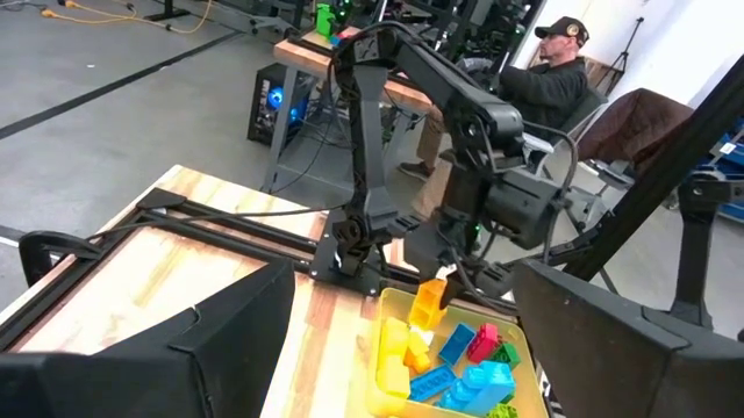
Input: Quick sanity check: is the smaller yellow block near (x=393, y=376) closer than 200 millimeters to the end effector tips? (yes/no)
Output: no
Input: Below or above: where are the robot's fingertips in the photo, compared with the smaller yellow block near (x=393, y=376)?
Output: above
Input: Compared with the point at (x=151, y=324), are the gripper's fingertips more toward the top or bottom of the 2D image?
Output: top
